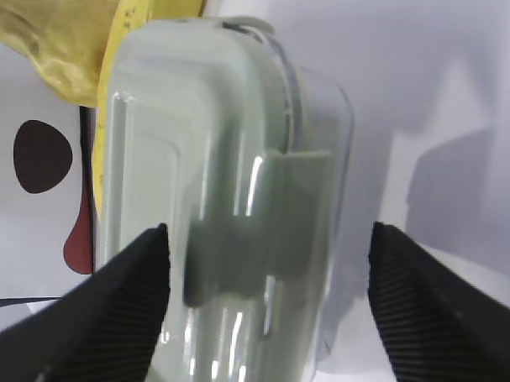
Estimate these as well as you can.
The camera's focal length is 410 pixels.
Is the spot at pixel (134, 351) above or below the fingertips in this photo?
below

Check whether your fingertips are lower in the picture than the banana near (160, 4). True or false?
true

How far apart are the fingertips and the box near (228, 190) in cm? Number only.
2.4

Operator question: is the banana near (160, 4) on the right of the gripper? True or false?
false

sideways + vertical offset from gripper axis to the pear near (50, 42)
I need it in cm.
left 11.9, up 3.9

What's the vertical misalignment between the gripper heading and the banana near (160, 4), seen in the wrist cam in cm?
up 6.1

